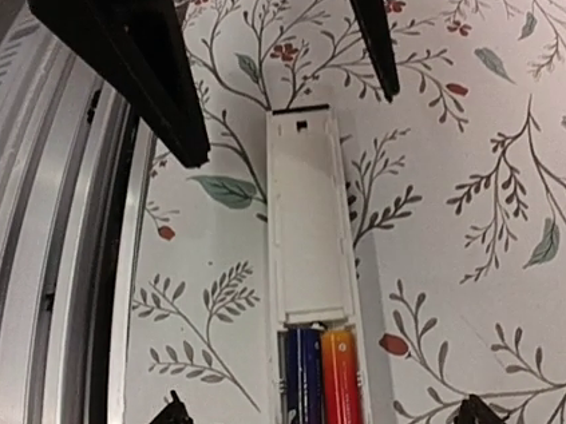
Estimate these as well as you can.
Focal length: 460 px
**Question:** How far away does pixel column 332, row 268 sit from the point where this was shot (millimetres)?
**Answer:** around 148 millimetres

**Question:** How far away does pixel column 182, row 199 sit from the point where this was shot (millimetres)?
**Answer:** around 200 millimetres

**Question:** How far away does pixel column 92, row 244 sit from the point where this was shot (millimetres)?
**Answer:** around 200 millimetres

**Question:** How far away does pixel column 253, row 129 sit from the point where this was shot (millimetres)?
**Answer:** around 216 millimetres

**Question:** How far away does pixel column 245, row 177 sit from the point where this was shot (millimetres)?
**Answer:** around 201 millimetres

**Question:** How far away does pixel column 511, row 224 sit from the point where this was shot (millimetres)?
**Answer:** around 171 millimetres

